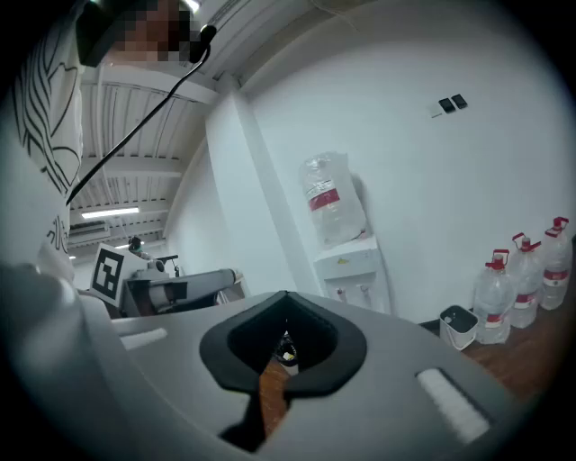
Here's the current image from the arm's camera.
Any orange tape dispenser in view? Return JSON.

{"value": false}

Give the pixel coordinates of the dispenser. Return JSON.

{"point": [352, 269]}

